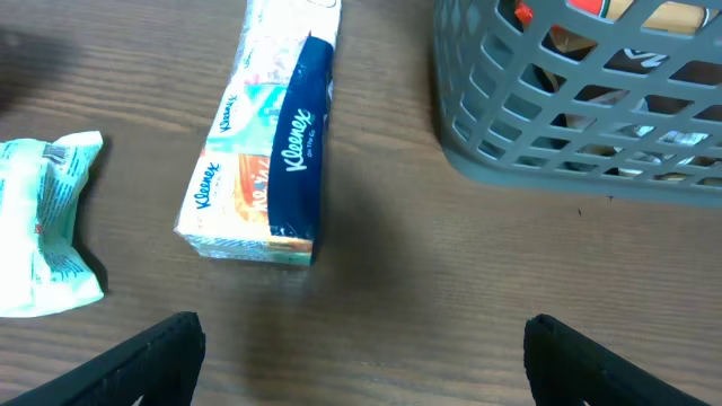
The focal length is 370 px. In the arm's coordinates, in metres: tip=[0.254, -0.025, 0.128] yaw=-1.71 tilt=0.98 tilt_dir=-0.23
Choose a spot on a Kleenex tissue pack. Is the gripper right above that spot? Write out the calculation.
Kleenex tissue pack: pixel (272, 159)
Spot straight below the gripper: (325, 376)
Error right in the image: about -0.042 m
Error up in the image: about 0.110 m
Image right, in the arm's axes = (cos(yaw), sin(yaw)) = (cos(-1.71), sin(-1.71)) = (-0.139, -0.990)
Image up, in the arm's axes = (-sin(yaw), cos(yaw)) = (0.990, -0.139)
Move = error right * image right + error up * image up = -0.042 * (-0.139, -0.990) + 0.110 * (0.990, -0.139) = (0.115, 0.026) m
Goal = tip + move = (0.254, -0.025) + (0.115, 0.026) = (0.369, 0.001) m
Distance to move = sqrt(0.115^2 + 0.026^2) = 0.118 m
Lined up (within 0.02 m)? 0.118 >= 0.02, so no
